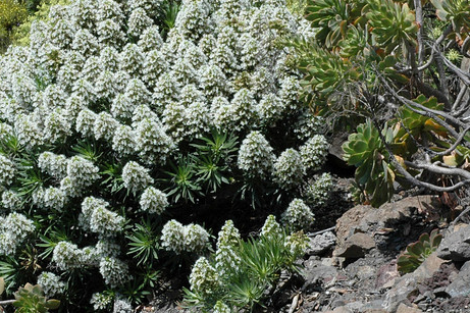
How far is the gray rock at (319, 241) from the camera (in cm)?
483.2
